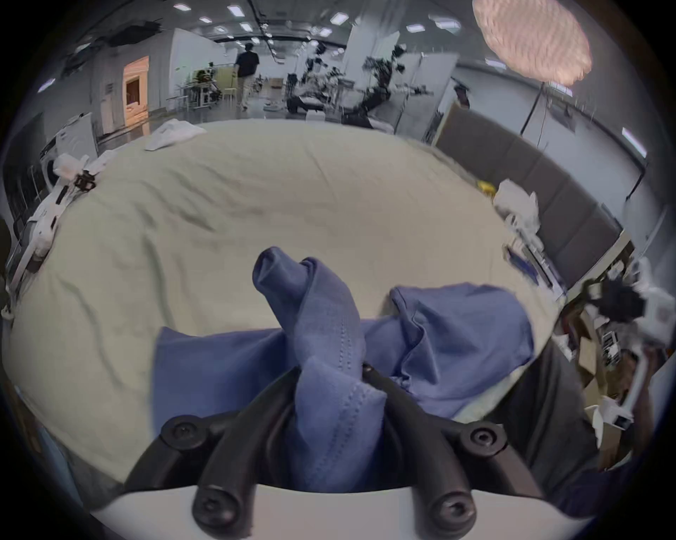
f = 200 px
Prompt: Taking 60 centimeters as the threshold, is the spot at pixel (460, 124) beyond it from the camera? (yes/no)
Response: Yes.

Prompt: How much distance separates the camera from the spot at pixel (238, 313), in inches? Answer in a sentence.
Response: The spot at pixel (238, 313) appears at a camera distance of 6.7 inches.

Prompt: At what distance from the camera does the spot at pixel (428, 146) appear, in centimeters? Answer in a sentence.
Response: The spot at pixel (428, 146) has a depth from the camera of 96.0 centimeters.

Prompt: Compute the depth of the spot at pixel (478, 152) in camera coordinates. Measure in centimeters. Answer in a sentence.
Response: The spot at pixel (478, 152) has a depth from the camera of 75.7 centimeters.

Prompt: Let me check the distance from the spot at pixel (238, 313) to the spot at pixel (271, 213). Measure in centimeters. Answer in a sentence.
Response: A straight line from the spot at pixel (238, 313) to the spot at pixel (271, 213) would be 15.8 centimeters long.

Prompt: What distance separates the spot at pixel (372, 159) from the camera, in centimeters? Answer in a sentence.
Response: The distance between the lens and the spot at pixel (372, 159) is 52.2 centimeters.

